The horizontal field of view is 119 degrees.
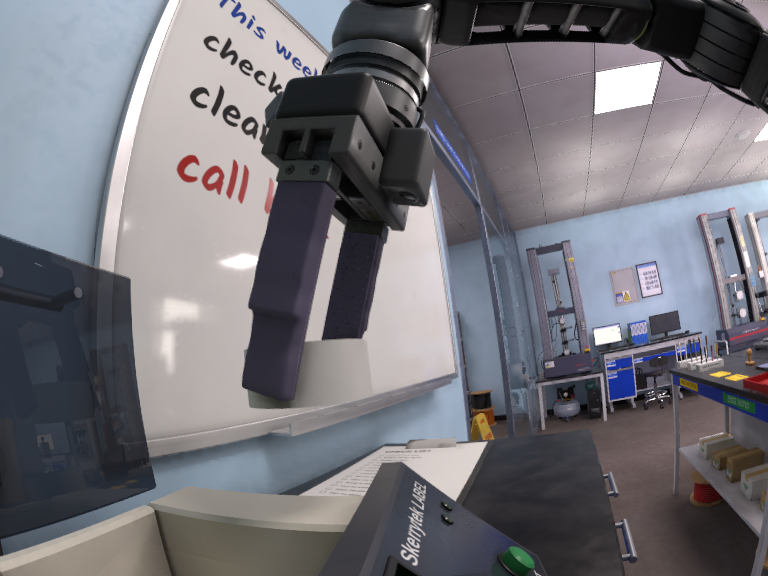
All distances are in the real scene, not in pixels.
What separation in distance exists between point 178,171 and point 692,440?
3766 mm

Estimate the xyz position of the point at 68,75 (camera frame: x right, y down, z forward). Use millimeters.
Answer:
(-370, -249, 269)

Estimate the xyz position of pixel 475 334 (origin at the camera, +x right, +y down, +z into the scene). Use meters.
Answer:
(1.435, 0.729, 5.650)

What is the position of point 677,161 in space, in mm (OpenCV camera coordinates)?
(3535, -1524, 3287)

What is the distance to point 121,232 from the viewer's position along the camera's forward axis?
1.085 ft

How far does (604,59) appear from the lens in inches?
74.85

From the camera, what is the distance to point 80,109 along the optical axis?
0.290m

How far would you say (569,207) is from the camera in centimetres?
468.5

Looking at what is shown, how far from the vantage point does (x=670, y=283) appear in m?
4.327

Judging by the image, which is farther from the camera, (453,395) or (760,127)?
(760,127)

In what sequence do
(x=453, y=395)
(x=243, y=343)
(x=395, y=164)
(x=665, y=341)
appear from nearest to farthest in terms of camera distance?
1. (x=395, y=164)
2. (x=243, y=343)
3. (x=453, y=395)
4. (x=665, y=341)

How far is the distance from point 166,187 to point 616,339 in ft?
17.854

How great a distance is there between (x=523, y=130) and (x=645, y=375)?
133.23 inches

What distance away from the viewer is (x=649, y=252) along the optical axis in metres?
4.531

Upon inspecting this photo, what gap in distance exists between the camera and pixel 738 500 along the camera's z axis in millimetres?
802

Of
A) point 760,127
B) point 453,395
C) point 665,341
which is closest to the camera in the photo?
point 453,395

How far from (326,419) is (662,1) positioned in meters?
0.645

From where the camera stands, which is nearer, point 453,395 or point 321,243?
point 321,243

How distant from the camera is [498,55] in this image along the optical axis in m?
1.960

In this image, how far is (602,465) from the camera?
2.443 meters

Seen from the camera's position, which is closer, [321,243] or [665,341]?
[321,243]

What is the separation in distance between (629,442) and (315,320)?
3563 millimetres

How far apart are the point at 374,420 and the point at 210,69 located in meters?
0.742
